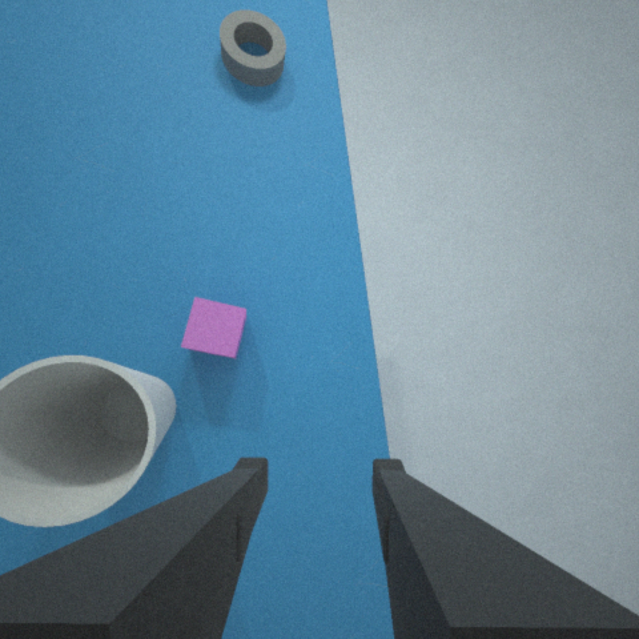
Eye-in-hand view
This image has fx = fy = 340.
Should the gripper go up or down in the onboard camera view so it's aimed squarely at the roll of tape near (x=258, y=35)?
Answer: Up, in the image.
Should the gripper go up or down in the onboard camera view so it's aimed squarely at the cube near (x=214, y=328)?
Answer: Up, in the image.
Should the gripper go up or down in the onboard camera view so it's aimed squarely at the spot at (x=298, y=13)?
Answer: Up, in the image.
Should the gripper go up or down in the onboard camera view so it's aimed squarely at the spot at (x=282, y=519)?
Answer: Down, in the image.
